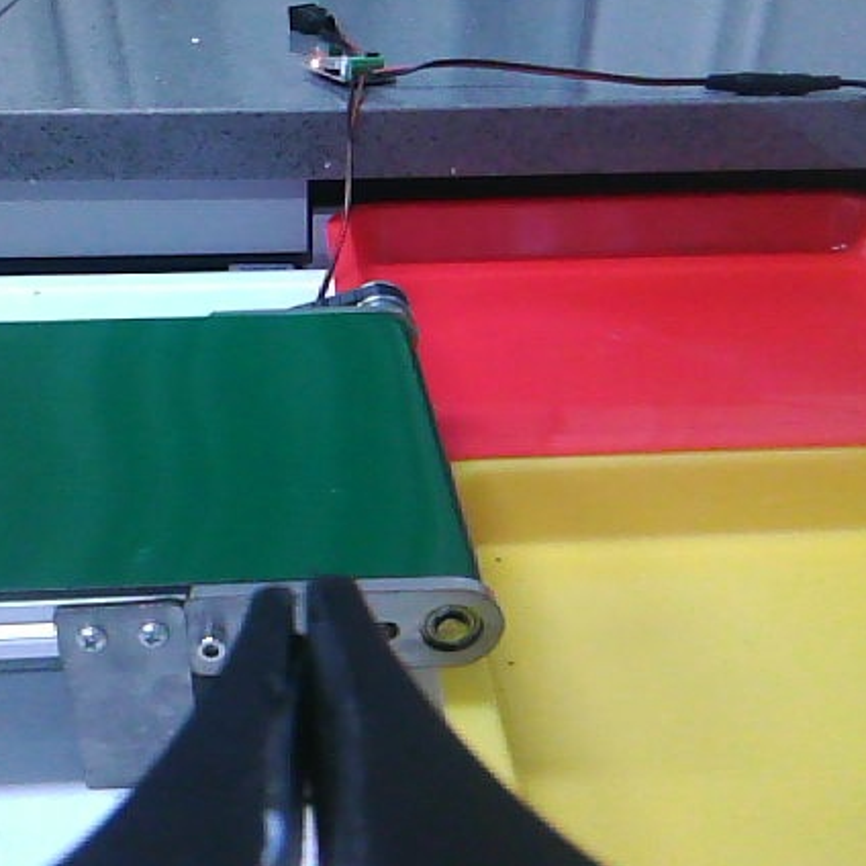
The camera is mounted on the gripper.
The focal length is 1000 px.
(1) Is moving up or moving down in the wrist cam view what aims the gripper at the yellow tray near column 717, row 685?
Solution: down
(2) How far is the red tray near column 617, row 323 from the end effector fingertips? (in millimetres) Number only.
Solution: 445
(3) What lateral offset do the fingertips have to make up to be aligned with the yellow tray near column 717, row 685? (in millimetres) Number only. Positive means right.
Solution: 127
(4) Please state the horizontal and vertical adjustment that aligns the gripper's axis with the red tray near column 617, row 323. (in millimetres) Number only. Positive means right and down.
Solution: (161, 82)
